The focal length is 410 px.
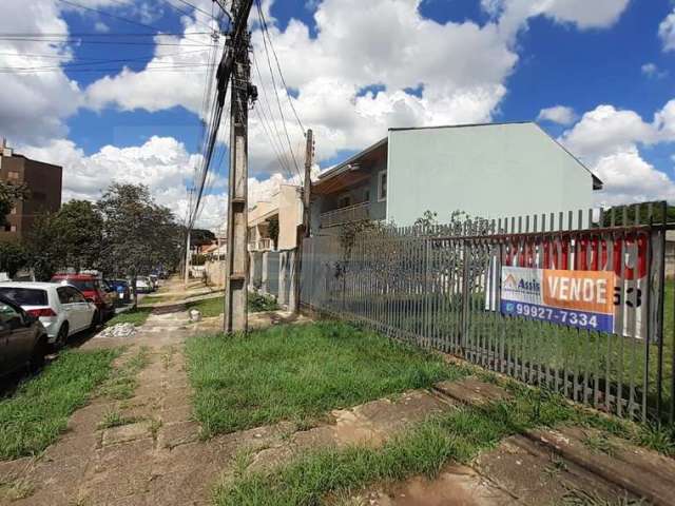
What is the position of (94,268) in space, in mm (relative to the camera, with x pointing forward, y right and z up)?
(17703, -10498, -660)

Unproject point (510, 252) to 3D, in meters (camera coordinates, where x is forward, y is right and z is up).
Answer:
(5.44, 2.30, 0.01)

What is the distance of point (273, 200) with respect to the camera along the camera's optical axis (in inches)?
1369

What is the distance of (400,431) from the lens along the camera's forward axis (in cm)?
394

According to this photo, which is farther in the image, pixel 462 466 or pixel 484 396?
pixel 484 396

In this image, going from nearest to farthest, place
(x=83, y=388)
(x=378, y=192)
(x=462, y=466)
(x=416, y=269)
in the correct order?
1. (x=462, y=466)
2. (x=83, y=388)
3. (x=416, y=269)
4. (x=378, y=192)

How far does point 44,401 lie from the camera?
493cm

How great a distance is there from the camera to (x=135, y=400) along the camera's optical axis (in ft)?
16.9

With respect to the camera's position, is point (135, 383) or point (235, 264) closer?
point (135, 383)

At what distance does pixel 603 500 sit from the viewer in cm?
282

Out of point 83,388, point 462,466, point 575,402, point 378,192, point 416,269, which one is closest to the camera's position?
point 462,466

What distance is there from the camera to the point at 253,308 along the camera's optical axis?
15.7 metres

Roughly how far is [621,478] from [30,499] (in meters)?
4.40

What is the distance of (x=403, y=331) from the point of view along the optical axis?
24.9 ft

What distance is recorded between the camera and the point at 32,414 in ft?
14.7

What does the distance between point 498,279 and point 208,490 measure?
4267mm

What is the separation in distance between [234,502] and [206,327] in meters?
9.05

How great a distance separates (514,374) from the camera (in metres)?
5.24

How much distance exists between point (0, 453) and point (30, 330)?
344cm

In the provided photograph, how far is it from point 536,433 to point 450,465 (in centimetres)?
107

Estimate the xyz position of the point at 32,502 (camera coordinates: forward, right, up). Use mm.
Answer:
(2965, -2208, -1804)

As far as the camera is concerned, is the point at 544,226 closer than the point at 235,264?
Yes

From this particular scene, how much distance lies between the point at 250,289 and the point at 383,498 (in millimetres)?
22364
